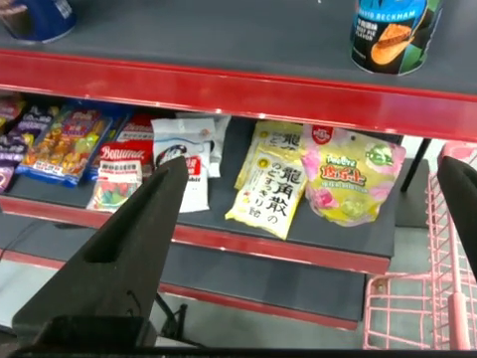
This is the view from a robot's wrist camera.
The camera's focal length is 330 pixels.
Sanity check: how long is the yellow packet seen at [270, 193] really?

17.6 cm, roughly.

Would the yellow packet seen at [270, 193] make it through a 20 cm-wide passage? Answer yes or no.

Yes

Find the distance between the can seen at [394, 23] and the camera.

Approximately 22.0 cm.

